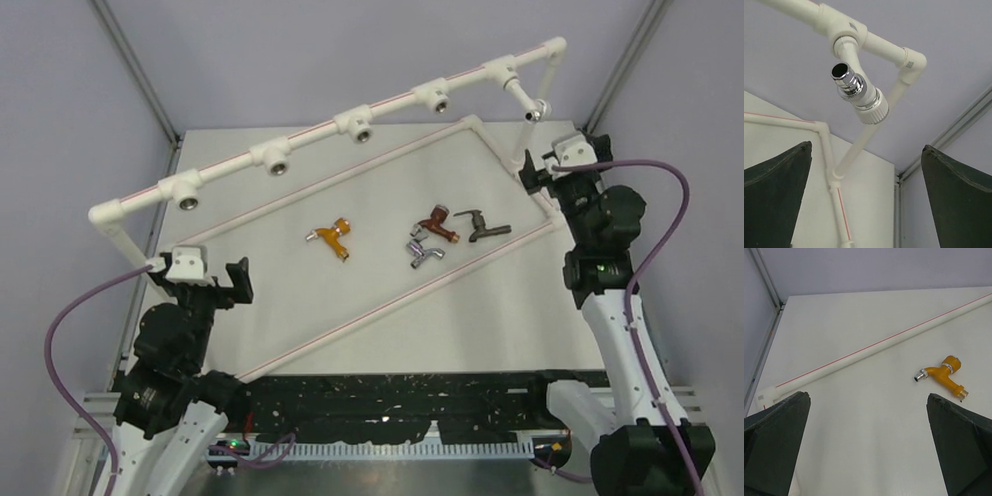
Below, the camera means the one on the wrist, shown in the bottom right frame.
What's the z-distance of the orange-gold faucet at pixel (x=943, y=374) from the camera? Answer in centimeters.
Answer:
approx. 44.5 cm
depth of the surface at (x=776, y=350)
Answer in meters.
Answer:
approx. 0.550 m
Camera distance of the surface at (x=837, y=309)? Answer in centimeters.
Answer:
approx. 64.4 cm
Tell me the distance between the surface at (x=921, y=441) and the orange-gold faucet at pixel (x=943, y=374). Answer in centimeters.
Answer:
approx. 15.6 cm
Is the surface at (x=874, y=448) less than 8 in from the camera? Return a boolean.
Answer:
false
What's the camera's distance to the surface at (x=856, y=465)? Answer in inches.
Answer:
approx. 14.3 in
